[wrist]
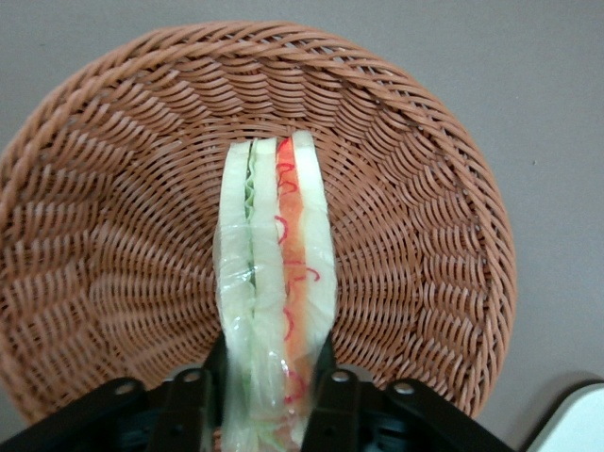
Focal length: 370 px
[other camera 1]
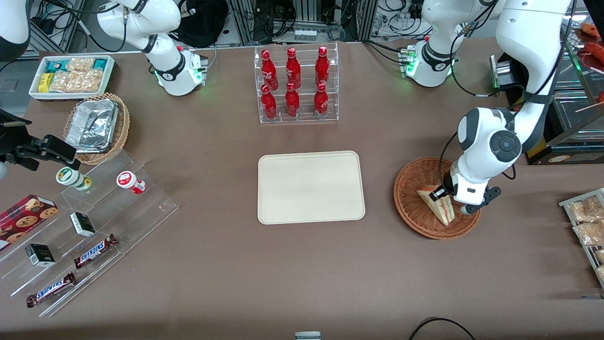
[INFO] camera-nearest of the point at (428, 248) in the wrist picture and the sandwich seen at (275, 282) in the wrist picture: The sandwich seen at (275, 282) in the wrist picture.
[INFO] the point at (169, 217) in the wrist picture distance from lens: 0.232 m.
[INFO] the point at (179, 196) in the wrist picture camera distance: 0.230 m.
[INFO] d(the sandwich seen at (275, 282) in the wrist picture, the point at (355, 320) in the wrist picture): 0.118 m.
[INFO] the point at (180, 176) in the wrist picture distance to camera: 0.228 m.
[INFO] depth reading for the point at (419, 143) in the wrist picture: 0.194 m.
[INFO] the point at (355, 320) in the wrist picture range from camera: 0.247 m.
